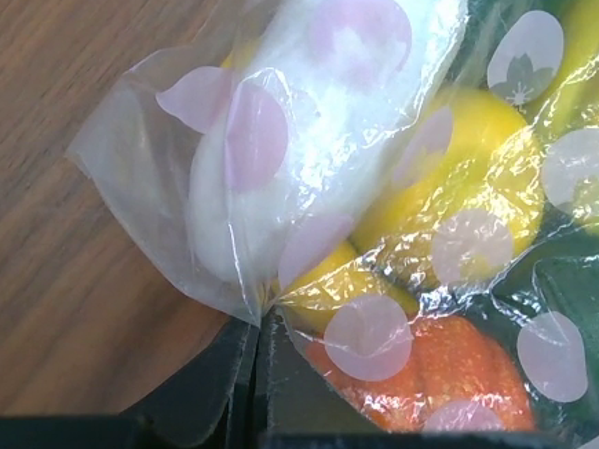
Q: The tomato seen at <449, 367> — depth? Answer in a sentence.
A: The camera sees the tomato seen at <449, 367> at a depth of 155 millimetres.
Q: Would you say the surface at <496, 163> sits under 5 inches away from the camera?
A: No.
